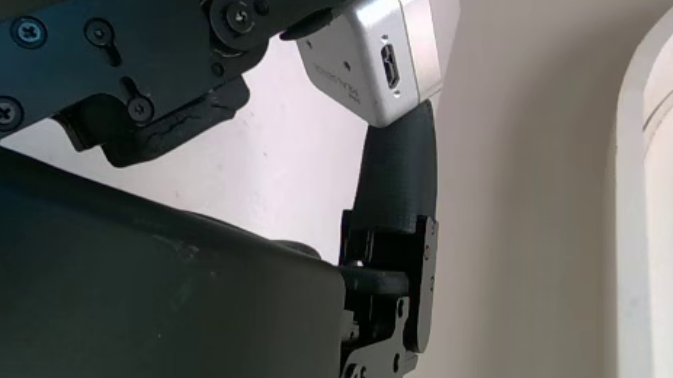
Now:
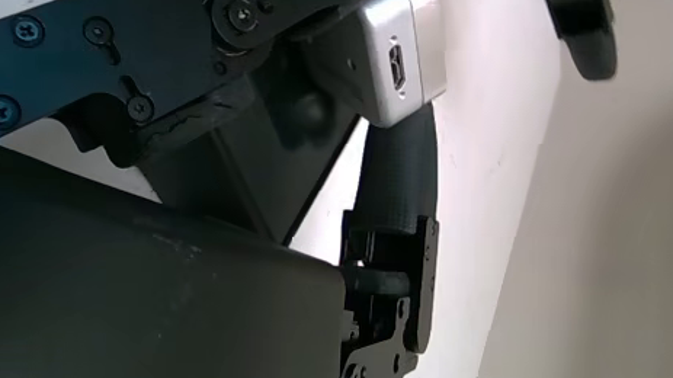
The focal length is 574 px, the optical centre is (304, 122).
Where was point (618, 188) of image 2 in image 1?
[505, 81]
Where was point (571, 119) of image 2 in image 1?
[464, 22]
